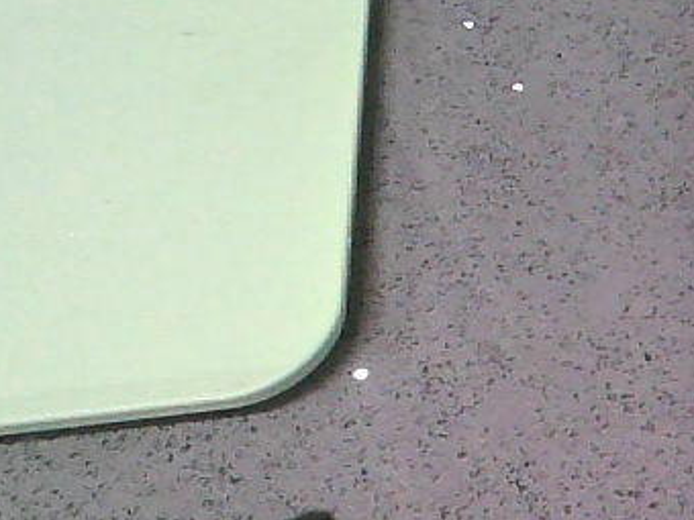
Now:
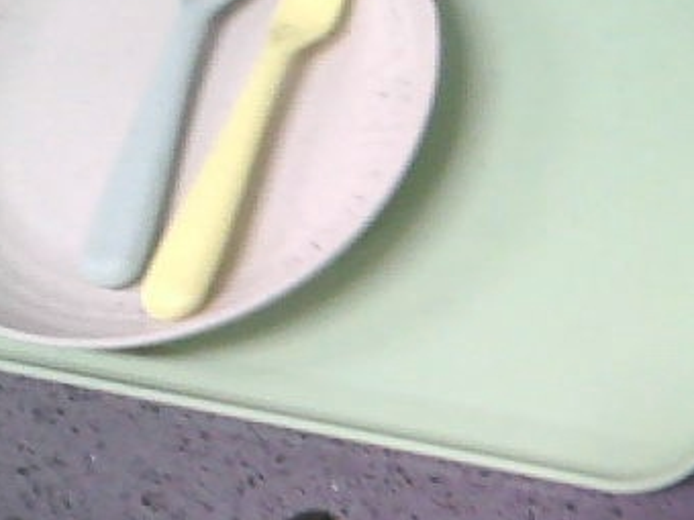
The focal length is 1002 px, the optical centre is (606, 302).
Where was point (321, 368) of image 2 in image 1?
out of view
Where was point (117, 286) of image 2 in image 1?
out of view
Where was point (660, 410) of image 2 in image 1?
[286, 336]
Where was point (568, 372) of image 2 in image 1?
[198, 330]
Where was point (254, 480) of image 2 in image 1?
out of view
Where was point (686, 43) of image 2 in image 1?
[289, 76]
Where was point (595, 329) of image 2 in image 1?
[222, 292]
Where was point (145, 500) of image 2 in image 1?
out of view
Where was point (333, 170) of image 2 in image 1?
out of view
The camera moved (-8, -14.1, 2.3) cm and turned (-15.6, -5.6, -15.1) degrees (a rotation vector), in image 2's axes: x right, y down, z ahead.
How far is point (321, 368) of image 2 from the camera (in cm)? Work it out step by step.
In image 1: out of view, so can't triangulate
Depth by eye ≈ 32.7 cm
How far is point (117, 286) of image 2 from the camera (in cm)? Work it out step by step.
In image 1: out of view, so can't triangulate
Depth by eye ≈ 33.2 cm
